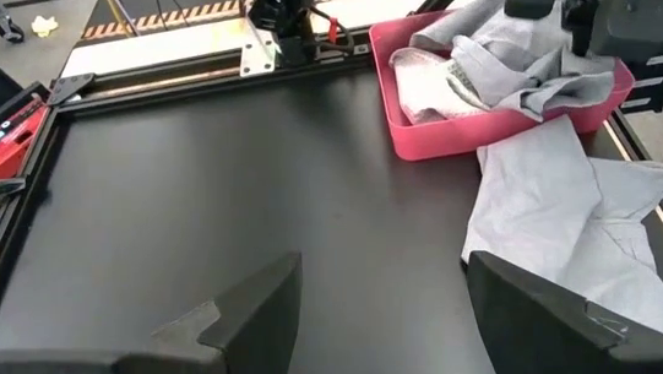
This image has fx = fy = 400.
The camera is separated from the surface at (97, 167) by 54.2 centimetres.
distance from the surface at (97, 167) to the surface at (250, 272) is roughly 28.4 centimetres
Of the surface at (250, 272) and the surface at (270, 123), the lower depth value goes to the surface at (250, 272).
Measured from the camera, the closer of the surface at (43, 308) and the surface at (273, 23) is the surface at (43, 308).
